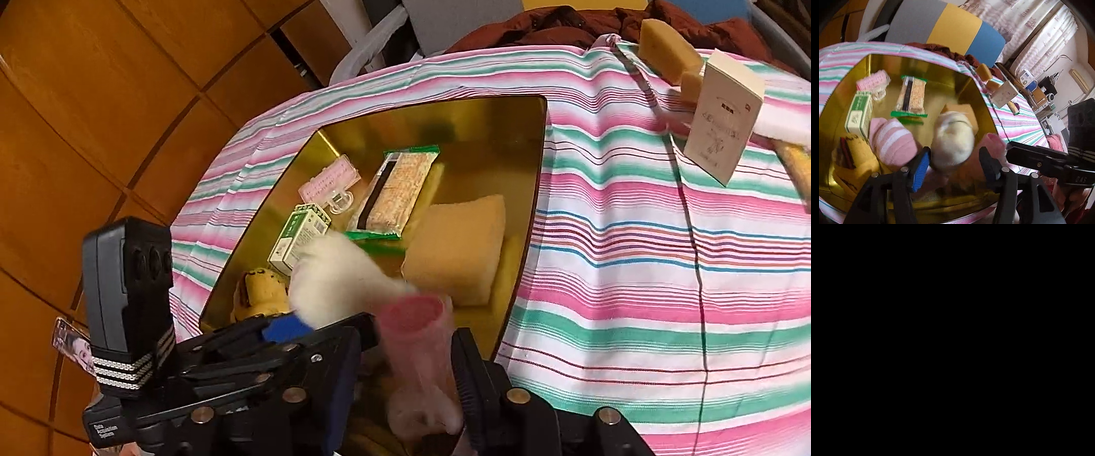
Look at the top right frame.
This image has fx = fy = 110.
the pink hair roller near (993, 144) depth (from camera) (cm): 12
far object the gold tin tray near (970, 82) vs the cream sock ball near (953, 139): gold tin tray
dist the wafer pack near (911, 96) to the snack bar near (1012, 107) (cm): 44
